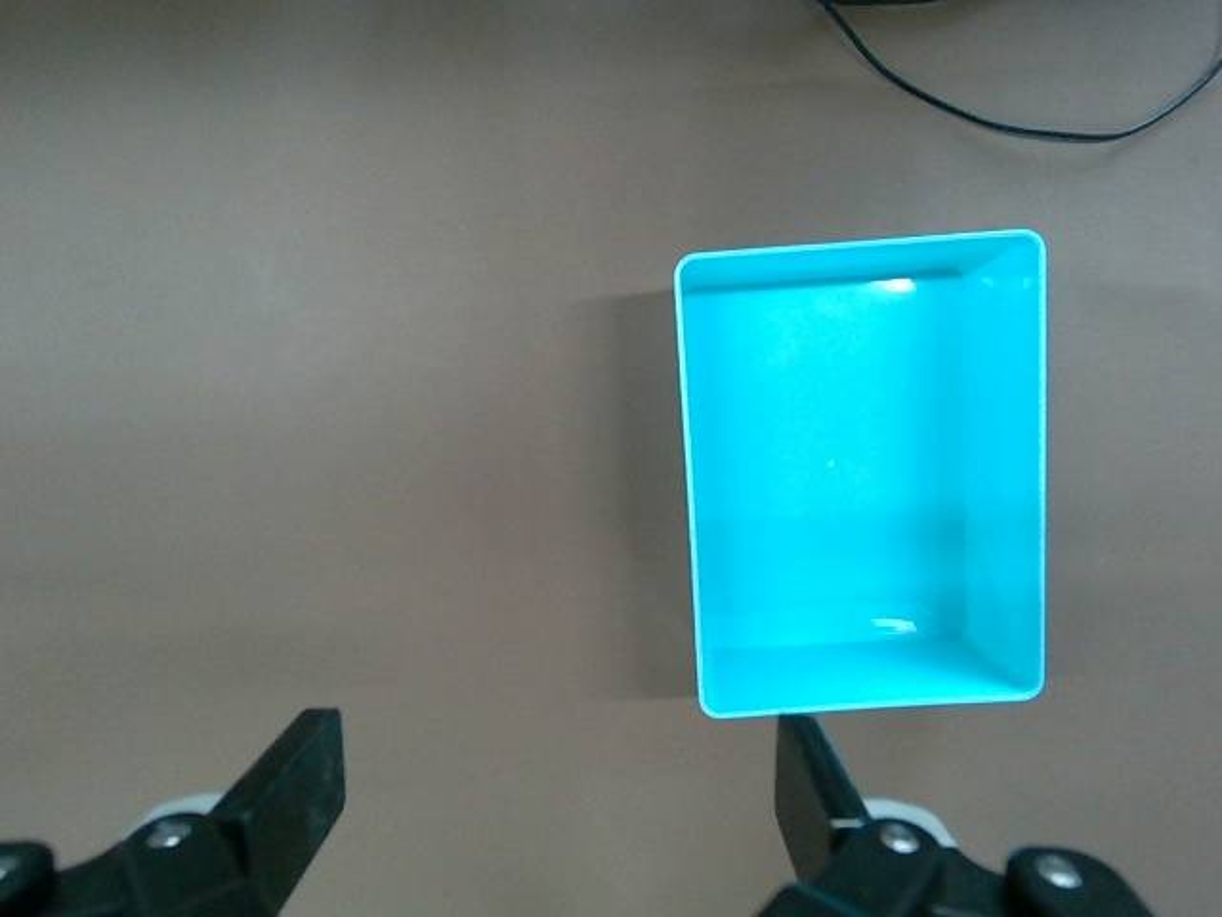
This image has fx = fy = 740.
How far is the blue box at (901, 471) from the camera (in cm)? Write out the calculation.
Physical size: about 25.5 cm
Edge pixels: (688, 484), (1043, 464)
Size in the image = sqrt((1043 - 688)^2 + (484 - 464)^2) = 356 px
Distance = focal length * physical size / size in the image = 740 * 25.5 / 356 = 53.0 cm
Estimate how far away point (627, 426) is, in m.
0.597
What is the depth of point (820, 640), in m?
0.614
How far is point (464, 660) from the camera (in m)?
0.624
